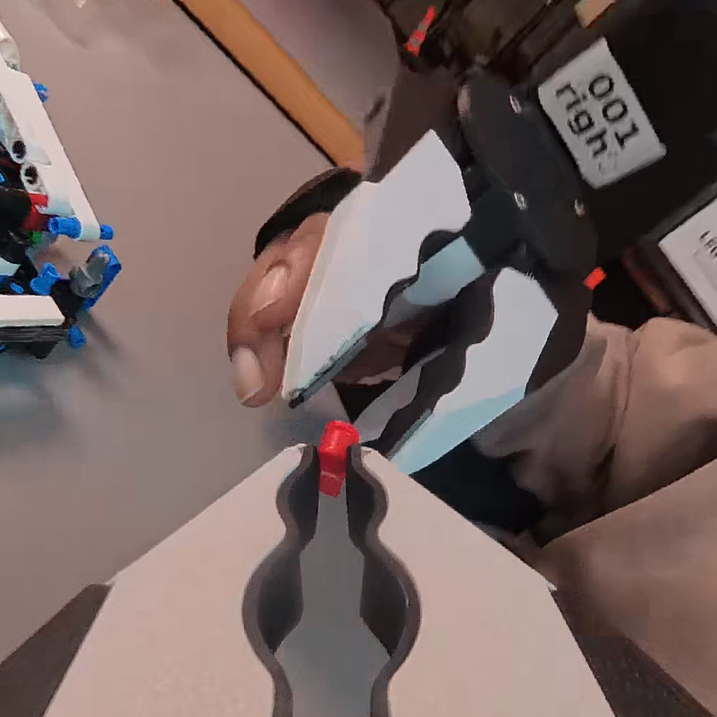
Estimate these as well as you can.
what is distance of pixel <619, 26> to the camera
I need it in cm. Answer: about 24.2 centimetres
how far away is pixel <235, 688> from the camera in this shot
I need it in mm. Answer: about 74 millimetres
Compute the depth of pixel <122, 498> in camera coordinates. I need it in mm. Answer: about 210 millimetres
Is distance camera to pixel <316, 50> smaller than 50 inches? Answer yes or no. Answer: yes
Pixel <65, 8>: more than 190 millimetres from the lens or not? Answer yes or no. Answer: yes
